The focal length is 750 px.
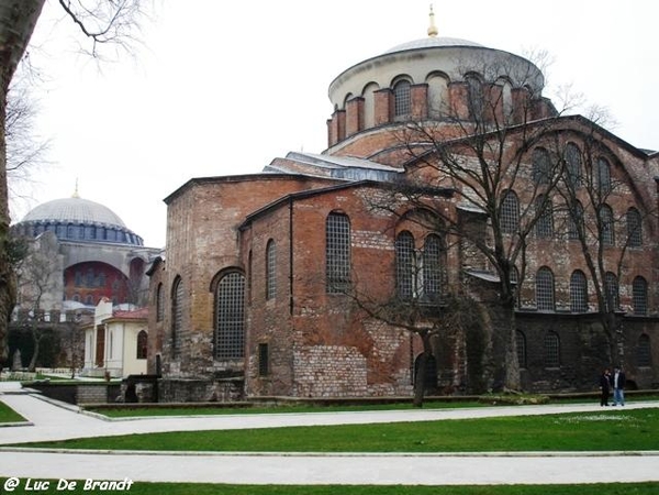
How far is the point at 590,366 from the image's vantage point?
30.7 meters

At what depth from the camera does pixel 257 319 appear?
2778 centimetres

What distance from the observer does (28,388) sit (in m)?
34.5

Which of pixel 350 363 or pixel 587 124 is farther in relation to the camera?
pixel 587 124

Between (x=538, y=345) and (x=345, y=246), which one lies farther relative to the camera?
(x=538, y=345)

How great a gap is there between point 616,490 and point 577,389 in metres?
23.8

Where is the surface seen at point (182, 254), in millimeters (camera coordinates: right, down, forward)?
(-6169, 300, 31641)

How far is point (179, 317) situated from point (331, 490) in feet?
79.8

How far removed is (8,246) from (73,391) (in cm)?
3130

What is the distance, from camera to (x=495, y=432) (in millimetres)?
14352

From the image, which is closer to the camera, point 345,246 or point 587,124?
point 345,246

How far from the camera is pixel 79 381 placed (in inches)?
1606

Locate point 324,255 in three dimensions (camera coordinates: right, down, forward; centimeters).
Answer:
(-17, 28, 2552)

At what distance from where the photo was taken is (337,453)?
11.4 m

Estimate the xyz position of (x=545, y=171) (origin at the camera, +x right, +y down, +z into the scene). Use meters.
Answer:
(8.82, -3.12, 30.75)

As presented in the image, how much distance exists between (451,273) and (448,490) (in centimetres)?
1978

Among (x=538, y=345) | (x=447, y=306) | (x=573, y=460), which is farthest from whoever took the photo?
(x=538, y=345)

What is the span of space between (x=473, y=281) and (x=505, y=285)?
2.85m

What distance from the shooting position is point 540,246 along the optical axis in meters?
32.6

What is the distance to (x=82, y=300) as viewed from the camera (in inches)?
2793

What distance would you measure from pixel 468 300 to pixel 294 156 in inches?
522

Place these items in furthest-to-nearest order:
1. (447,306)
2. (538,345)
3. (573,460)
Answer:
(538,345) → (447,306) → (573,460)

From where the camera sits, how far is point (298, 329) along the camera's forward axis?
2473cm
